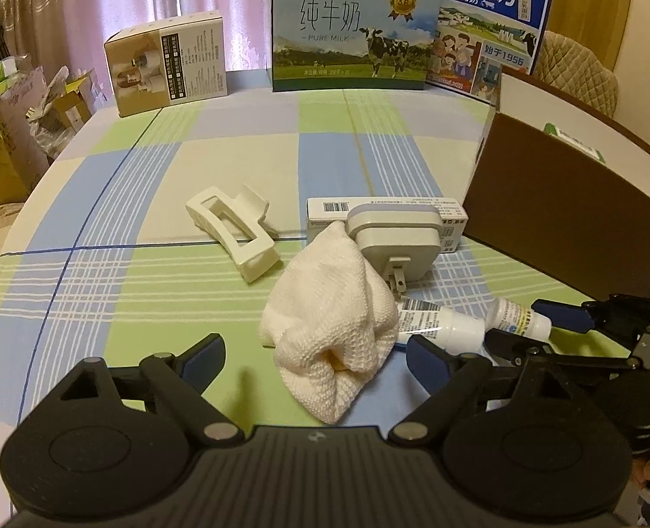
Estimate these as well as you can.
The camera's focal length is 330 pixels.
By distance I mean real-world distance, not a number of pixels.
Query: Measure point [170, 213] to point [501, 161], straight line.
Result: 28.4 centimeters
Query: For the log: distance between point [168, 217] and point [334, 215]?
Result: 15.4 centimeters
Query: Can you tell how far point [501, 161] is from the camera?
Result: 21.2 centimeters
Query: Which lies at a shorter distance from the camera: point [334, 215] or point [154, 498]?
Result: point [154, 498]
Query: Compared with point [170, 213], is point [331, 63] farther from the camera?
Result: yes
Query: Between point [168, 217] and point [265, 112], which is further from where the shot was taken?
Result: point [265, 112]
